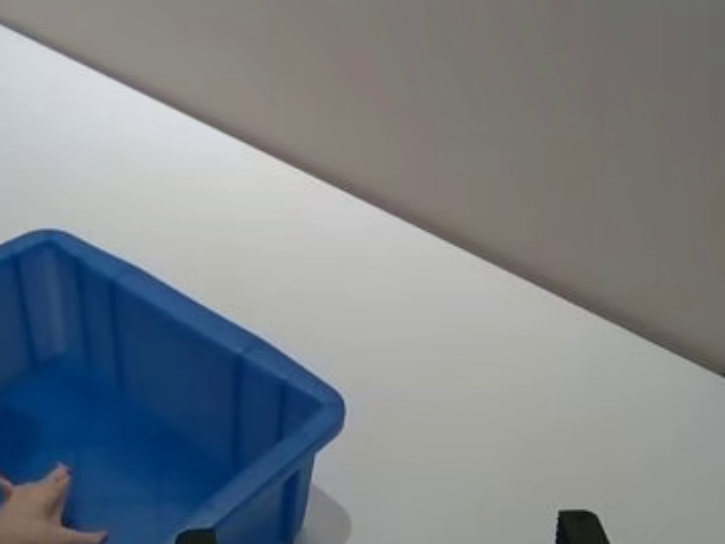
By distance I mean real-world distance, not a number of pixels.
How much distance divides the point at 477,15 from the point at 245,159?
0.204 m

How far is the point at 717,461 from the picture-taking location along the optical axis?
1.337 feet

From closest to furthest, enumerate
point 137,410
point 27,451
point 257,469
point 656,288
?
point 257,469, point 27,451, point 137,410, point 656,288

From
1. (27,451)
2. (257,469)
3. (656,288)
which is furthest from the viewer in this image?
(656,288)

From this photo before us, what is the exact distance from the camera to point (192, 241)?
510mm

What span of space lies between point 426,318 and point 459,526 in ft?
0.497

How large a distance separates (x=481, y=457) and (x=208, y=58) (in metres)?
0.391

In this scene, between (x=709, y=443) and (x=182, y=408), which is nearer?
(x=182, y=408)

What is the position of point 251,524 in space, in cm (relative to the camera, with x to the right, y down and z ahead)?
(-4.1, 9.4, 29.0)

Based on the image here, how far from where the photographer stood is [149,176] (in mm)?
568

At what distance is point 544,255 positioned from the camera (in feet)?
1.728

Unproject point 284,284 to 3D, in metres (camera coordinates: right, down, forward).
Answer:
(-0.047, 0.008, 0.485)

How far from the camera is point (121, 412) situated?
1.228 ft

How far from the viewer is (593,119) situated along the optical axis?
1.548 ft

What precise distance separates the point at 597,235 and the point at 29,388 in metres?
0.337

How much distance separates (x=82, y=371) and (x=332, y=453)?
13.0 cm

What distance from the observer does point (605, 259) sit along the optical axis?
502 millimetres

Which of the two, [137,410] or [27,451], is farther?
[137,410]

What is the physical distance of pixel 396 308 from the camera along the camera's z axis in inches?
18.84

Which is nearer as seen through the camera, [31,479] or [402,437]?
[31,479]

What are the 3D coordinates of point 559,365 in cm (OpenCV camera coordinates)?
(11.2, 5.4, 45.5)

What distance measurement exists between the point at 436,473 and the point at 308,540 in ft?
0.245

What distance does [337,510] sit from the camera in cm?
34.8
